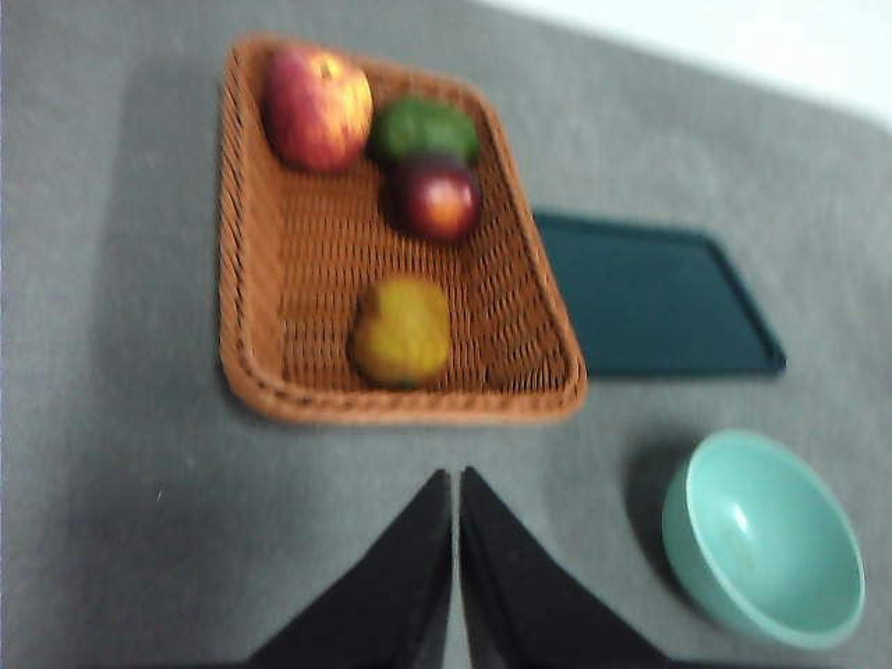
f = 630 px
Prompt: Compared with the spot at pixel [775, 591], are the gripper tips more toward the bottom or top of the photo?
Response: Top

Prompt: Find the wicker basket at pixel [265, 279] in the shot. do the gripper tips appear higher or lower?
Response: Lower

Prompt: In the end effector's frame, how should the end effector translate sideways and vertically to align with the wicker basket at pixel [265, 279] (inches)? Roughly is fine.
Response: 4 inches left, 1 inch down

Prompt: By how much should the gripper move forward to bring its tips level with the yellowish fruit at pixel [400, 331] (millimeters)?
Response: 213 millimeters

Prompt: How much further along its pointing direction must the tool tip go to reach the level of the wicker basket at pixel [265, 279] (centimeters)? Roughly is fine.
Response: 23 centimeters

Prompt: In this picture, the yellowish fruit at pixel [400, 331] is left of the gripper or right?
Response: Left

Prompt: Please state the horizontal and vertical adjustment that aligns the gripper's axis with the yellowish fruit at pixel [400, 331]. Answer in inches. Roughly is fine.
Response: 1 inch left, 2 inches down

